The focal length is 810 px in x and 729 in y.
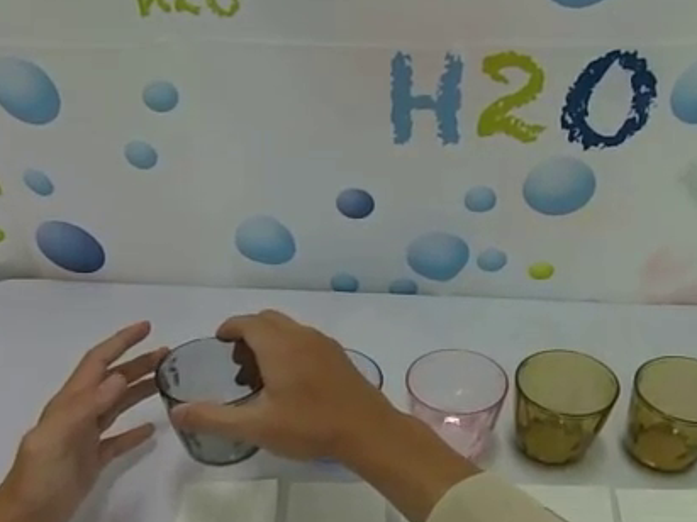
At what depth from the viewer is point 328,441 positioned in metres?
0.455

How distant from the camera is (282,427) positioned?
463mm

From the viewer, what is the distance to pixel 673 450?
566mm

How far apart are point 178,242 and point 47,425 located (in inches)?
12.71

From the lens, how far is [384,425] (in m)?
0.458

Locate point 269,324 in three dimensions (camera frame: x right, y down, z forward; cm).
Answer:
(-4.9, 4.5, 51.0)

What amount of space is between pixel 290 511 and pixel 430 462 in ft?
0.517

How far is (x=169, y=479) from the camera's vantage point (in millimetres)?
586

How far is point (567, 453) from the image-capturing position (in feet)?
1.908

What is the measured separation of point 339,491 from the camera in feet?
1.880

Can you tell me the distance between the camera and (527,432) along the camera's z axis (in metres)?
0.585

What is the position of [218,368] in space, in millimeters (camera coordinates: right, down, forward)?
(-91, 83, 561)

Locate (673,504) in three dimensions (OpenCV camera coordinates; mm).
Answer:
(233, 192, 559)

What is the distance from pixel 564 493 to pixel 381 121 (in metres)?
0.346

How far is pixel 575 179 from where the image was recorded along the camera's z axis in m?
0.684

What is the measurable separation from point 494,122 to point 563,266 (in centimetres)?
17.7
